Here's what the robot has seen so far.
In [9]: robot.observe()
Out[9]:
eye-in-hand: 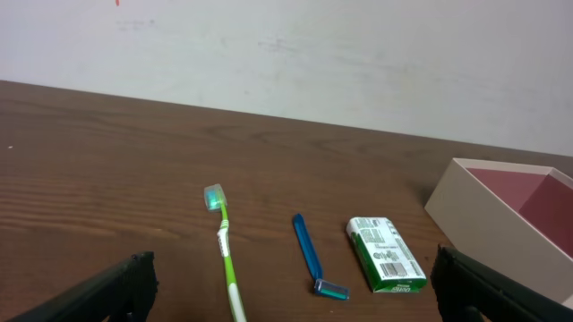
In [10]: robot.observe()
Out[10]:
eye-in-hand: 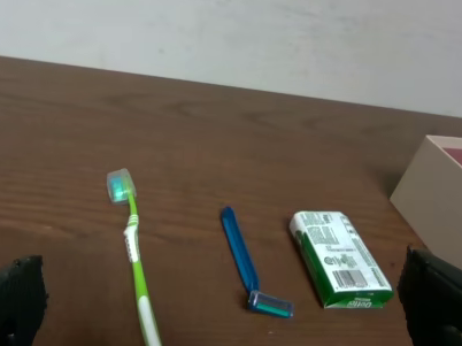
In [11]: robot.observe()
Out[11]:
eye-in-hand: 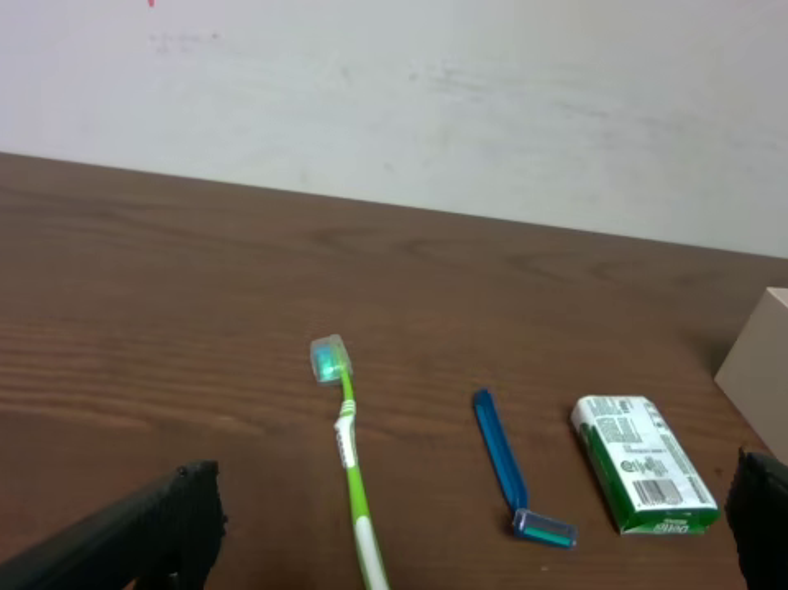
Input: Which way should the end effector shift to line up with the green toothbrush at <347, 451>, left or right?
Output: left
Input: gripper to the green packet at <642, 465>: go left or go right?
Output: right
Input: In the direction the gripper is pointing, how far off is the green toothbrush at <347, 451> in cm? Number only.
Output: 15.5
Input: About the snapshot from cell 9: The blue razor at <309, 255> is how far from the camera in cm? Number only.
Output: 30.9
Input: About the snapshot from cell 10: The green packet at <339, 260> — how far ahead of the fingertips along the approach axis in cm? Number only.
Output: 15.9
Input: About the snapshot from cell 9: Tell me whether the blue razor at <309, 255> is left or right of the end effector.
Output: right
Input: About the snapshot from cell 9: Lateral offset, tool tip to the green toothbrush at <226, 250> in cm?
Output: left by 6.2
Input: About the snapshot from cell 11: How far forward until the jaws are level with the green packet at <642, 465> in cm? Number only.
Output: 16.0
